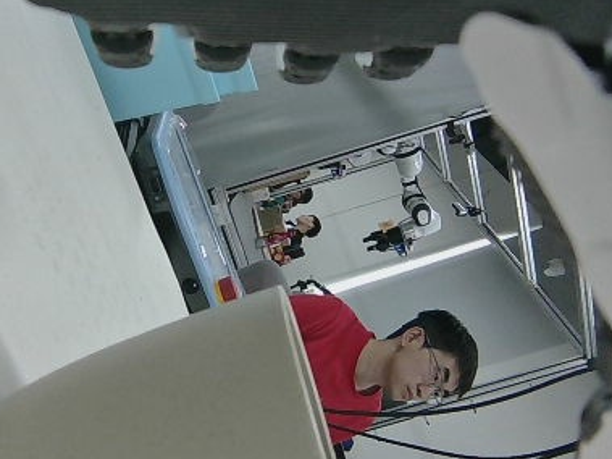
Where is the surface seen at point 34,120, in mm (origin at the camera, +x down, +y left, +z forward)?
(-58, 143, 383)

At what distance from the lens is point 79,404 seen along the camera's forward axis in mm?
208

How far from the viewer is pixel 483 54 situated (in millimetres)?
84

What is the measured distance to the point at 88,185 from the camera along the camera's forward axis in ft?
1.47

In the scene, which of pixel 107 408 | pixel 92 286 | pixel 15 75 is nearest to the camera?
pixel 107 408

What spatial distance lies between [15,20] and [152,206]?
1.102 ft

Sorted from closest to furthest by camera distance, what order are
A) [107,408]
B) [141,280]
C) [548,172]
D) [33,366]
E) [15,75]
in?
1. [548,172]
2. [107,408]
3. [33,366]
4. [15,75]
5. [141,280]

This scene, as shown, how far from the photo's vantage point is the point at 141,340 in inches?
8.77

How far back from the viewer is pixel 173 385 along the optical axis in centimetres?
20.1

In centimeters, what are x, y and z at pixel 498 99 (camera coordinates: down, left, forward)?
(-1.5, -2.2, 8.7)

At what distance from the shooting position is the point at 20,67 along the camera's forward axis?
1.257ft

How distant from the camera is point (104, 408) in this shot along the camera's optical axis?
205mm

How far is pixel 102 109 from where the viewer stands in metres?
0.55

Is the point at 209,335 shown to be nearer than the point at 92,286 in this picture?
Yes

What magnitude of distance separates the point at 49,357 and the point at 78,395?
0.351 ft

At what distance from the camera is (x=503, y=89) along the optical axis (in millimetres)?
86

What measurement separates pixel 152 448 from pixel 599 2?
0.531 feet

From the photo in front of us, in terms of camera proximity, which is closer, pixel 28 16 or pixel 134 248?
pixel 28 16

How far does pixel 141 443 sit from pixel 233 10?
0.14 meters

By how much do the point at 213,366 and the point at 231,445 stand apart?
0.02 m

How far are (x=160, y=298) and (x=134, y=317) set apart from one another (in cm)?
8.9

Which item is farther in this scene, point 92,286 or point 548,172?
point 92,286

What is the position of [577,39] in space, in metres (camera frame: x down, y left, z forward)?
(-0.019, -0.028, 0.079)
